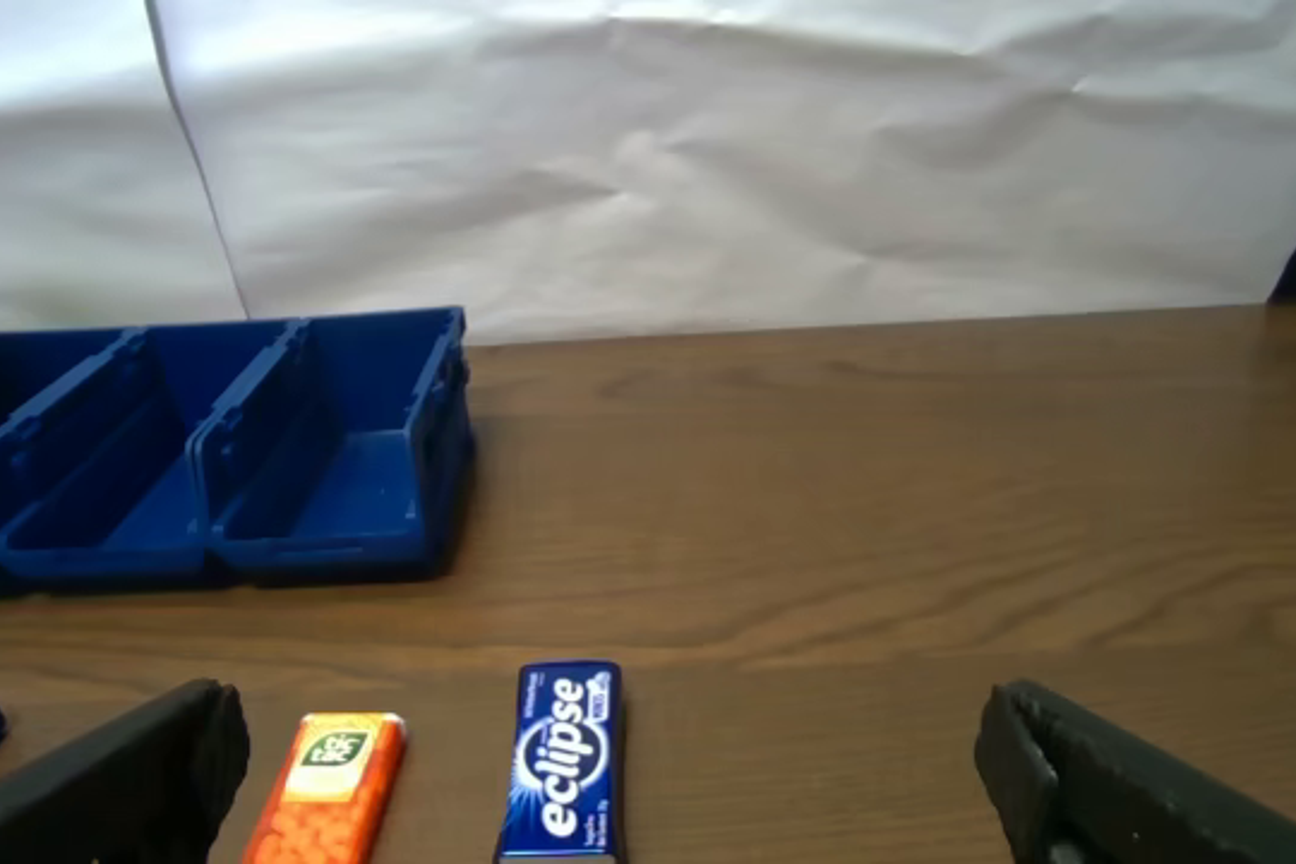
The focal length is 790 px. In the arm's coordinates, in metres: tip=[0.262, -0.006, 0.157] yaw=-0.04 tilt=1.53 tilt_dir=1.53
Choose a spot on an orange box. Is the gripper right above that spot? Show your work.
Orange box: pixel (325, 807)
Going straight down, the gripper lands: below the image
Error right in the image ≈ -0.109 m
Error up in the image ≈ 0.089 m
Image right, in the arm's axes = (cos(yaw), sin(yaw)) = (cos(-0.04), sin(-0.04)) = (0.999, -0.040)
Image up, in the arm's axes = (-sin(yaw), cos(yaw)) = (0.040, 0.999)
Move = error right × image right + error up × image up = -0.109 × (0.999, -0.040) + 0.089 × (0.040, 0.999) = (-0.105, 0.093) m
Target = tip + move = (0.262, -0.006) + (-0.105, 0.093) = (0.157, 0.087) m
Distance to move = √((-0.105)² + 0.093²) = 0.140 m
Lined up (within 0.02 m)? 0.140 ≥ 0.02, so no
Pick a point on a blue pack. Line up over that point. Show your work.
Blue pack: pixel (565, 776)
Going straight down, the gripper lands: below the image
Error right in the image ≈ -0.029 m
Error up in the image ≈ 0.096 m
Image right, in the arm's axes = (cos(yaw), sin(yaw)) = (cos(-0.04), sin(-0.04)) = (0.999, -0.040)
Image up, in the arm's axes = (-sin(yaw), cos(yaw)) = (0.040, 0.999)
Move = error right × image right + error up × image up = -0.029 × (0.999, -0.040) + 0.096 × (0.040, 0.999) = (-0.025, 0.097) m
Target = tip + move = (0.262, -0.006) + (-0.025, 0.097) = (0.237, 0.091) m
Distance to move = √((-0.025)² + 0.097²) = 0.100 m
Already lined up (within 0.02 m)? 0.100 ≥ 0.02, so no
